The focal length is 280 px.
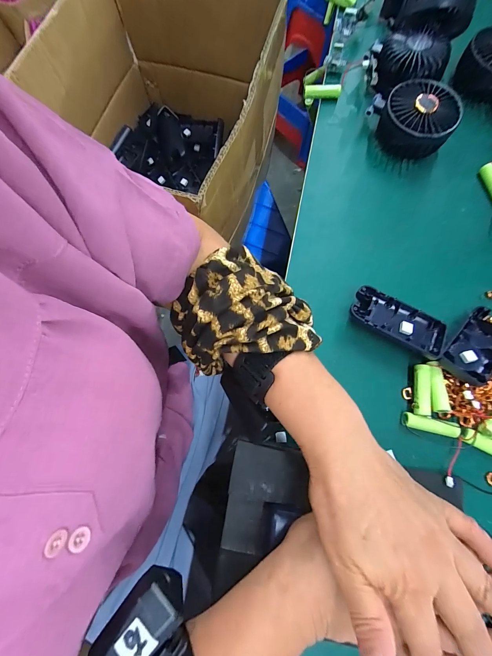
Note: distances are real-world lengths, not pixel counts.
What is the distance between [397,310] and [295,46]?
4.161ft

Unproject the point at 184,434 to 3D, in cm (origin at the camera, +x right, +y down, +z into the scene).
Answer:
(-8.8, 15.3, 40.3)

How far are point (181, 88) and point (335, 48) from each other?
11.14 inches

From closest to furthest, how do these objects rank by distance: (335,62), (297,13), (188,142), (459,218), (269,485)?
(269,485) < (459,218) < (335,62) < (188,142) < (297,13)

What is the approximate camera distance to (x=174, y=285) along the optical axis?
0.757 feet

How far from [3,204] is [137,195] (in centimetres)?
7.7

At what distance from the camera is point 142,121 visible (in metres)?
0.52

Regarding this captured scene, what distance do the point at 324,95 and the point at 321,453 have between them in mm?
453

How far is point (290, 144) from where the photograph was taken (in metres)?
1.16

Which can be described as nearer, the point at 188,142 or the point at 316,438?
the point at 316,438

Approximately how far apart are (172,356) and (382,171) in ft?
1.25

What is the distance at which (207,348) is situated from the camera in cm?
21.9

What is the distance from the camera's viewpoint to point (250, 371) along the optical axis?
0.706 ft

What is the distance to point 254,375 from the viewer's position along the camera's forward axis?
214mm

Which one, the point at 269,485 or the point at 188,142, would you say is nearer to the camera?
the point at 269,485

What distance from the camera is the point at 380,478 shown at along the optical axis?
18.1 centimetres

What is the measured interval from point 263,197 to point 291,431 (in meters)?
0.53

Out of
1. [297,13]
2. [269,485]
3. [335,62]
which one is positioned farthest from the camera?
[297,13]

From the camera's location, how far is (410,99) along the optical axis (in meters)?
0.34

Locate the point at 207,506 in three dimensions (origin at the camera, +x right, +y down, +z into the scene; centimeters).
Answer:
(-10.1, 46.4, 73.1)

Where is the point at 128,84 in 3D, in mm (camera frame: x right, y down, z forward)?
(-201, -417, 480)

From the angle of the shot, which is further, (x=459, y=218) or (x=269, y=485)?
(x=459, y=218)

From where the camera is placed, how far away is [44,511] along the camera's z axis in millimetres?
145
